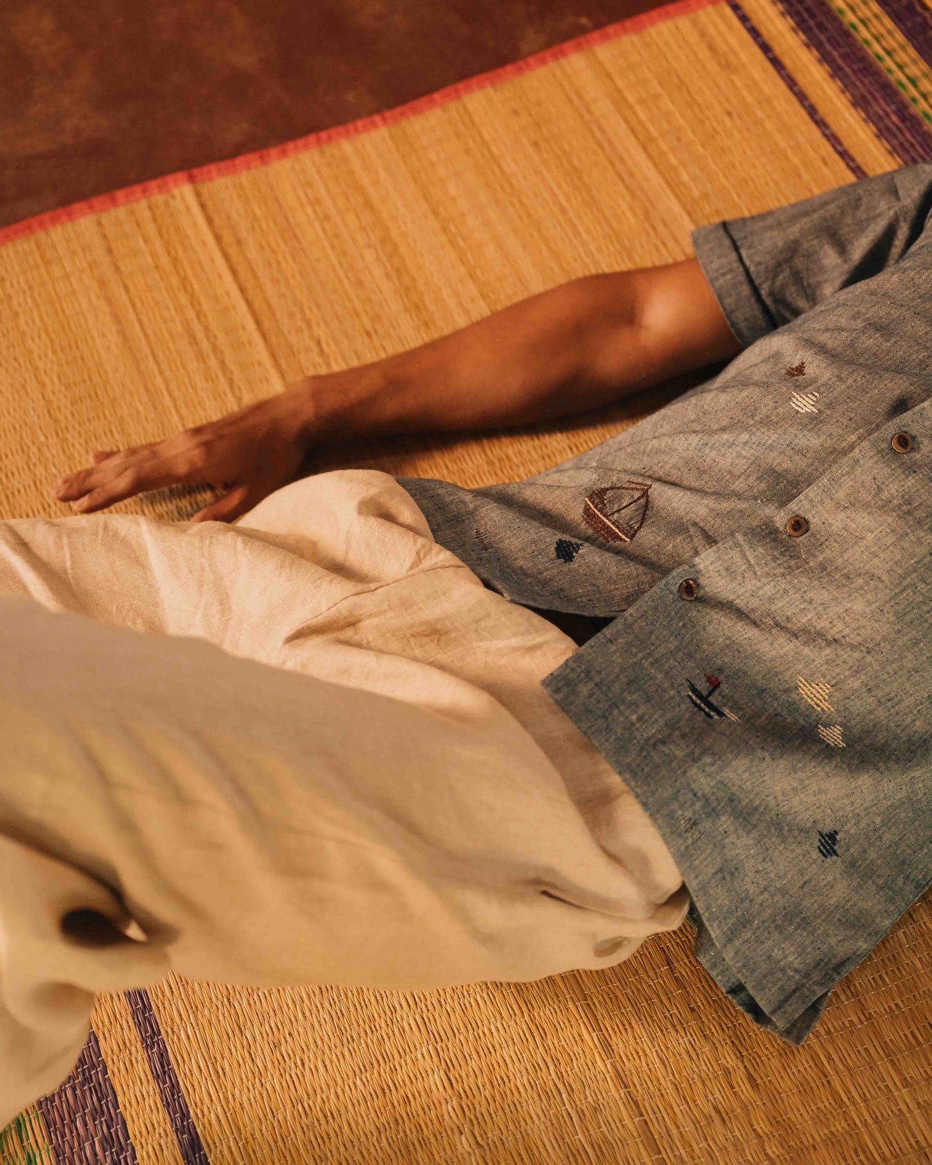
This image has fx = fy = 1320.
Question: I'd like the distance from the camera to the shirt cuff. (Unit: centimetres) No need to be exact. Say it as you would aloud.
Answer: One hundred seventy-eight centimetres.

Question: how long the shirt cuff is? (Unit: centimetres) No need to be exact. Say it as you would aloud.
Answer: Seventeen centimetres.

